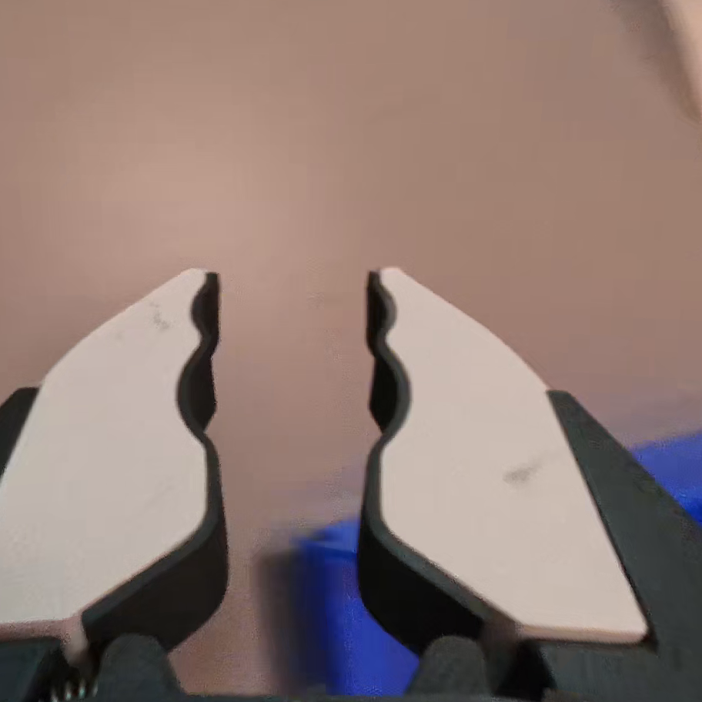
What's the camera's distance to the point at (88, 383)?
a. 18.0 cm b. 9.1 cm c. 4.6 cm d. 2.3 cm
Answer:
b. 9.1 cm
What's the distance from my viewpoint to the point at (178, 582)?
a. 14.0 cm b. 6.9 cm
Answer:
b. 6.9 cm
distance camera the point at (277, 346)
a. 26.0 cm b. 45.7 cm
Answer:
a. 26.0 cm
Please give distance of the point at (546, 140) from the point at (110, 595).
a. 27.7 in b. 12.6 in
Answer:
b. 12.6 in
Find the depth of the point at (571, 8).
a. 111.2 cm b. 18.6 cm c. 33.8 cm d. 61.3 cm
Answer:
c. 33.8 cm
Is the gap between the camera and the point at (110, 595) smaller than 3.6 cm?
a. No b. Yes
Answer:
a. No
